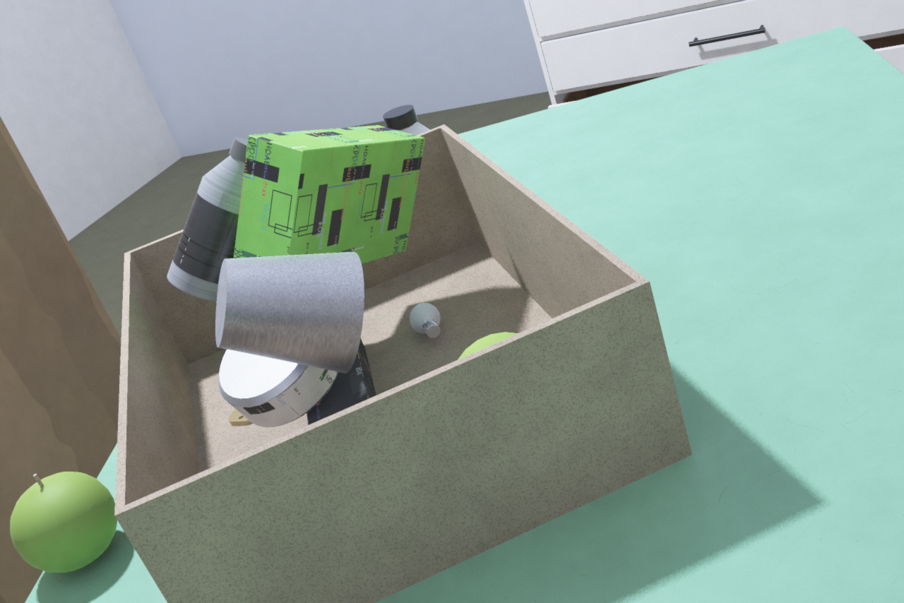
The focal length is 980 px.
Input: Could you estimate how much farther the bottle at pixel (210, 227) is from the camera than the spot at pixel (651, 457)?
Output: 18.5 centimetres
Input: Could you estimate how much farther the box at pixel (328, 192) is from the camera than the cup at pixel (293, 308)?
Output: 10.9 centimetres
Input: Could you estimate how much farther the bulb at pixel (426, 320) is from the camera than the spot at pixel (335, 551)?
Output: 25.0 centimetres
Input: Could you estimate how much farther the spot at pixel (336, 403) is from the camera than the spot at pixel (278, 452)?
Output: 16.4 centimetres
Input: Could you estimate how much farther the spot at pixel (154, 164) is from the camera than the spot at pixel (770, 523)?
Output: 404.0 centimetres
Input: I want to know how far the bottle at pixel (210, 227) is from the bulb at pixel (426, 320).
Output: 18.2 centimetres
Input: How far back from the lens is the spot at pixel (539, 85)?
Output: 384.7 centimetres
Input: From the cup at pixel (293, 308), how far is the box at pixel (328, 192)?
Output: 13.6 centimetres
